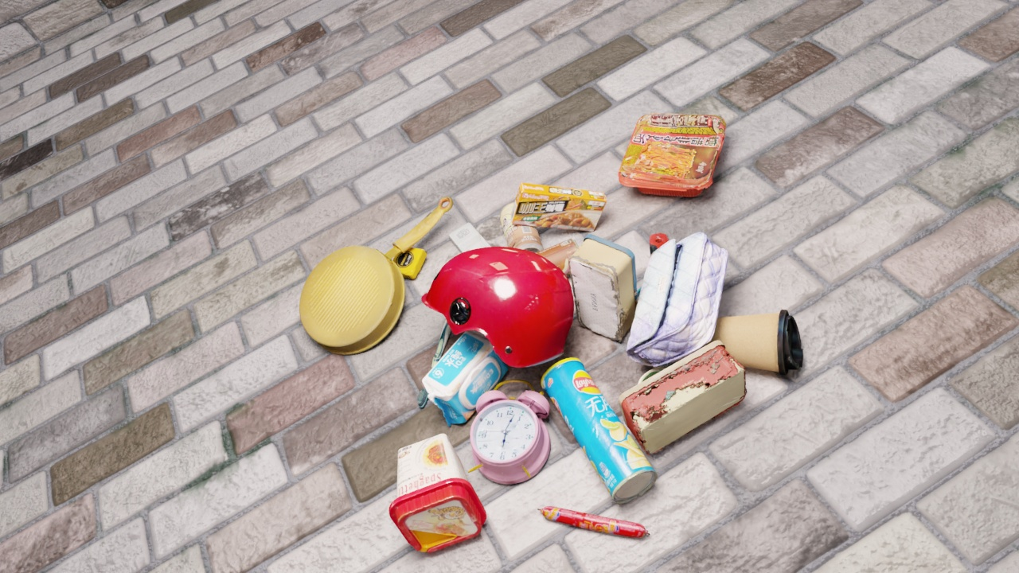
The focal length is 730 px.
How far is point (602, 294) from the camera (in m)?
1.077
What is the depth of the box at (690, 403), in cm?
99.4
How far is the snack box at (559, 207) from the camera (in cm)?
126.5
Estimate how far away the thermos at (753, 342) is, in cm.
105.1
